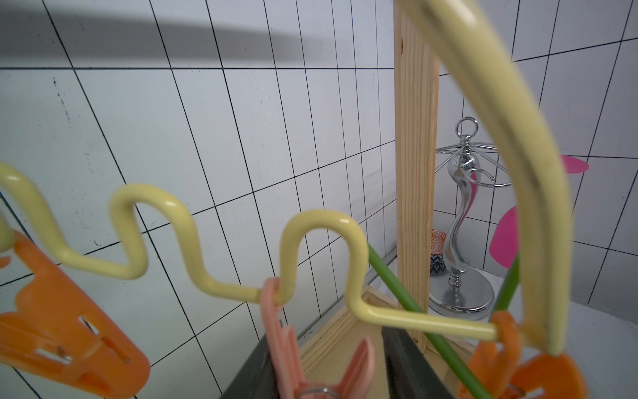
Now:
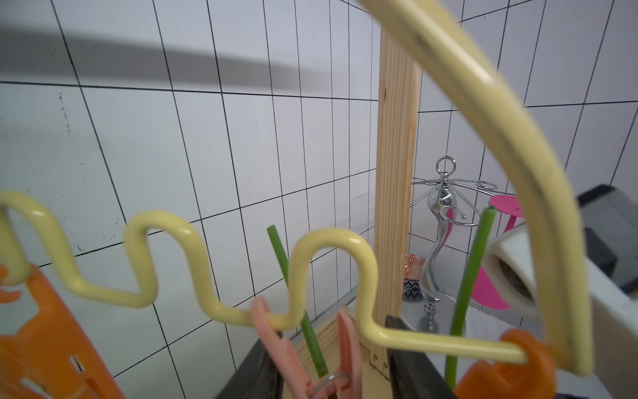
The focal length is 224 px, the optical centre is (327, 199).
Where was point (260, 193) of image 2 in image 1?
[272, 175]
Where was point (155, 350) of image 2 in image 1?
[184, 341]
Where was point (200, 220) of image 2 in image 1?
[215, 207]
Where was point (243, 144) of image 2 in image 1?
[249, 124]
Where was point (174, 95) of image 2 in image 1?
[174, 73]
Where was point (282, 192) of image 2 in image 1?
[294, 173]
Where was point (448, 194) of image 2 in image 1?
[470, 158]
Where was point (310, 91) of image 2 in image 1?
[314, 61]
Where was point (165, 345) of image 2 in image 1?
[193, 335]
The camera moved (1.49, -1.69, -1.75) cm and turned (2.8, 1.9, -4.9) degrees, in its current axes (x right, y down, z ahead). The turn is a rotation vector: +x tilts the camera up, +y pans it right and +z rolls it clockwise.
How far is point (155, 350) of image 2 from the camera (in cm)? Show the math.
In image 1: (184, 341)
Lens distortion: small, but non-square pixels can throw off triangulation
Depth: about 31.4 cm
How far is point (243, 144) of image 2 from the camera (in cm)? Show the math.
In image 1: (249, 124)
Lens distortion: small
With the camera's turn undone = (249, 124) rotated by (-2.8, -1.9, 4.9) degrees = (248, 129)
Parallax in y = 129 - 144 = -15 px
Pixels from centre = 129 - 199 = -70 px
Depth = (focal length * move down - pixels from centre * move ahead) / parallax = (224 * (-1.69) - (-70) * (-1.75)) / (-15) = (-378.56 - 122.5) / (-15) = -501.06 / (-15) = 33.4 cm
